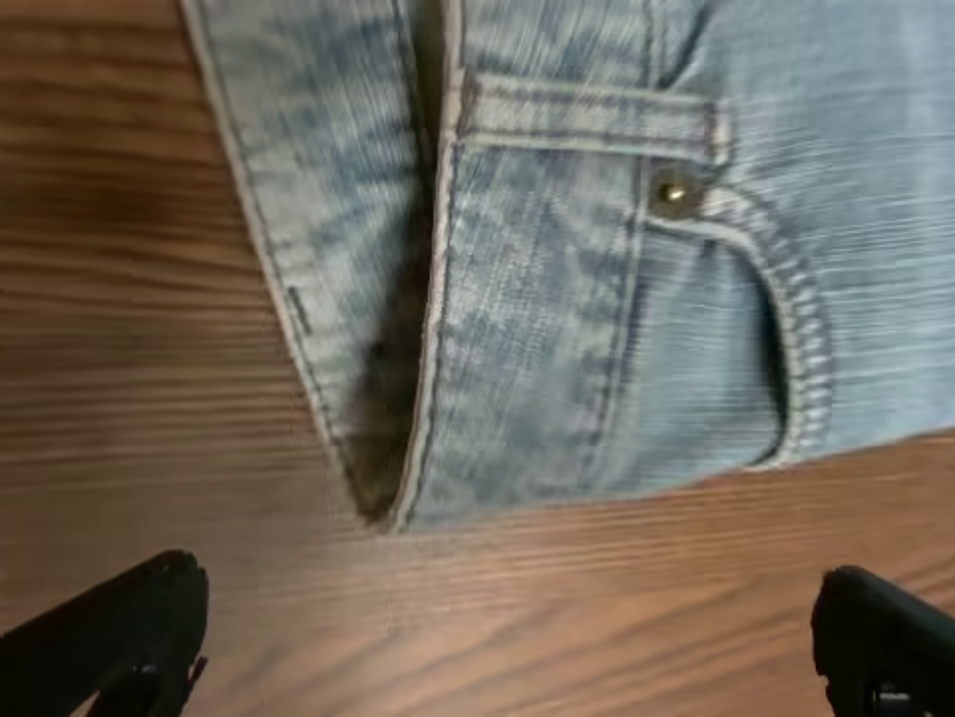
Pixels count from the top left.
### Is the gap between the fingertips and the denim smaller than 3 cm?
nope

